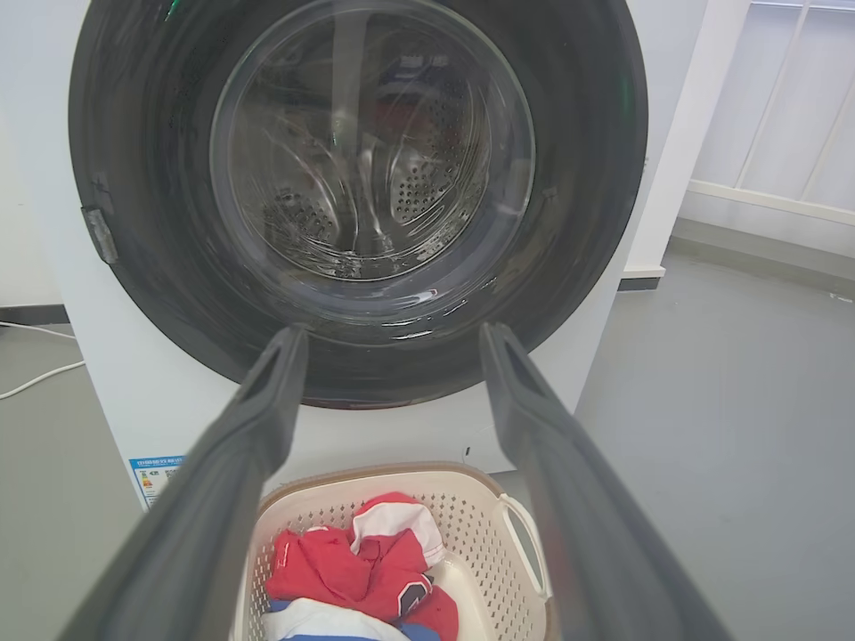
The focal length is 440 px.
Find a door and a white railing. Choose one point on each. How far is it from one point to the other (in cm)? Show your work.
Door: pixel (141, 188), depth: about 35.6 cm
White railing: pixel (837, 214), depth: about 145.4 cm
Difference across the image: about 172.2 cm
Depth difference = 145.4 - 35.6 = 109.8 cm
Total distance = sqrt(difference across the image^2 + depth difference^2) = sqrt(172.2^2 + 109.8^2) = 204.2 cm
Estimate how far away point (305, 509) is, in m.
0.51
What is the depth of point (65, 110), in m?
0.33
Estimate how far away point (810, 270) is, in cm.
143.9
